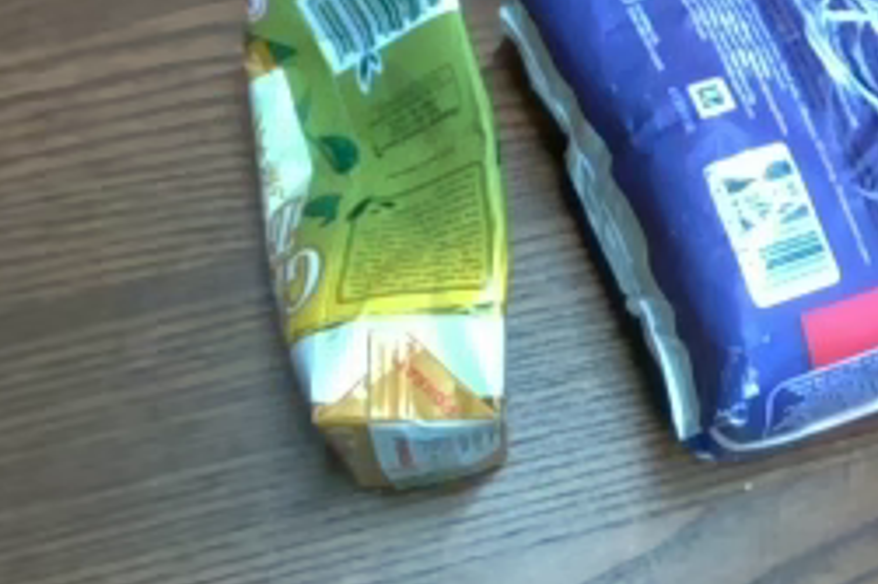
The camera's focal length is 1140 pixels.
1. When adding a border on one side to centre the white barcode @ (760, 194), which side is left without a border, left or right?
left
2. Would a gripper starting at the right edge of the image have less or more risk of hitting the white barcode than one at the left edge?
more
3. The white barcode is bigger than the green packet @ (372, 117) in real life: true or false?
false
4. If both were moved onto an empty tray, which would take up more of its surface, the white barcode or the green packet @ (372, 117)?
the green packet
